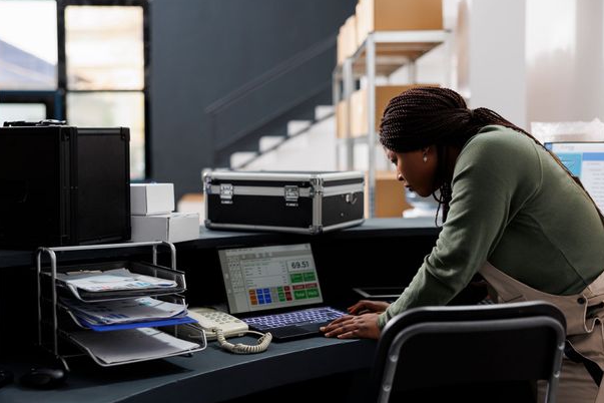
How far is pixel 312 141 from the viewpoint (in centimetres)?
791

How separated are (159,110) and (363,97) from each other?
441 cm

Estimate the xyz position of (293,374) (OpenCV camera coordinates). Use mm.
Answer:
(-18, 387, 1746)

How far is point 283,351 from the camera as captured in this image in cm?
176

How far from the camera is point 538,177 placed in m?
1.62

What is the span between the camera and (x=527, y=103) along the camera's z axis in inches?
134

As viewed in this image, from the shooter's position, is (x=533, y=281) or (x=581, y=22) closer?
(x=533, y=281)

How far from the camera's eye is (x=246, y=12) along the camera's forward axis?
8.44 meters

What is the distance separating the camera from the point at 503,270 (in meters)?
1.69

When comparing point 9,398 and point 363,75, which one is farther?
point 363,75

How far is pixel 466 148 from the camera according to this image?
5.33 ft

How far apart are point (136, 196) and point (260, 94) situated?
6.55 meters

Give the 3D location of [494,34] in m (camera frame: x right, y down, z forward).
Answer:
(0.79, -0.69, 3.21)

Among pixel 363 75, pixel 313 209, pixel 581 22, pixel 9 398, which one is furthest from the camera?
pixel 363 75

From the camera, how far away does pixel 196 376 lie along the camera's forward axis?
1.58 m

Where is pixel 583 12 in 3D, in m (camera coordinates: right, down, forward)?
(1.05, -0.70, 2.91)

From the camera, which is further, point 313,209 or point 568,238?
point 313,209

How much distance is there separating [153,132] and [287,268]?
6349mm

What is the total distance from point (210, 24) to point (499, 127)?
7.10m

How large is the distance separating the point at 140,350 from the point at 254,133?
676 cm

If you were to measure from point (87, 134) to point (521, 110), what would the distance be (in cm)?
202

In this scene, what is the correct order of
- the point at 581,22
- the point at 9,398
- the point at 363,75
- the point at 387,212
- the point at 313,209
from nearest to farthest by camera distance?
1. the point at 9,398
2. the point at 313,209
3. the point at 581,22
4. the point at 387,212
5. the point at 363,75

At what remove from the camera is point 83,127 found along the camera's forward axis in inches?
68.4
